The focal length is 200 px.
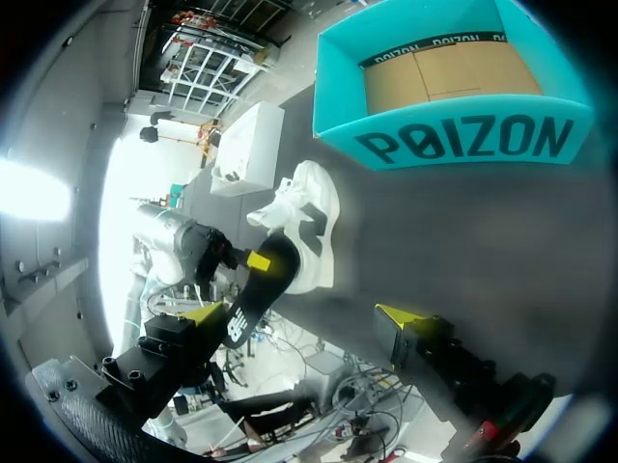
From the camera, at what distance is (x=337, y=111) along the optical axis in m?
0.292

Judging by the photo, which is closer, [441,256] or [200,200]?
[441,256]

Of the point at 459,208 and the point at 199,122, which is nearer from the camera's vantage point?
the point at 459,208

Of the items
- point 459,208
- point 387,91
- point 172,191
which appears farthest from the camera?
point 172,191

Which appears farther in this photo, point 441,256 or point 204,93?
point 204,93

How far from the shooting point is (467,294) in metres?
0.217

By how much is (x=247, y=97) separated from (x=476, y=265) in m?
4.134

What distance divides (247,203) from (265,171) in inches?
7.82

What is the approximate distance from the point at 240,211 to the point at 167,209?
0.389 metres

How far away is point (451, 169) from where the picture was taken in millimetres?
246

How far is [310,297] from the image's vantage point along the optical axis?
46.9cm

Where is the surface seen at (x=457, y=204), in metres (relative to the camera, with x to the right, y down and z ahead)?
(0.234, -0.045, 0.241)

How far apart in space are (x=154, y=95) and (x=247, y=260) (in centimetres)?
573.4

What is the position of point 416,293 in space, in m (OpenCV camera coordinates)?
(0.185, 0.097, 0.284)

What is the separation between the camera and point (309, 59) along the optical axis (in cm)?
184.3

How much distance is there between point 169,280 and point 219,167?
1.807 ft

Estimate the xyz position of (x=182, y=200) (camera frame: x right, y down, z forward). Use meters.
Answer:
(-1.591, -0.448, 2.341)

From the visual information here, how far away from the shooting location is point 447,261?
25.0cm

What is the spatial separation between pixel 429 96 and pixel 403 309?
1.256ft

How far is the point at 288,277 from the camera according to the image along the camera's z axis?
35.7cm

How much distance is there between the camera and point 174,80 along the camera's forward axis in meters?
2.494

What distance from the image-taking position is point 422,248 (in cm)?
28.4

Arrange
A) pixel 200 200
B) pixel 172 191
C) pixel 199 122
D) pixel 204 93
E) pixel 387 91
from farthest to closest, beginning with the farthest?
pixel 199 122 → pixel 204 93 → pixel 172 191 → pixel 200 200 → pixel 387 91
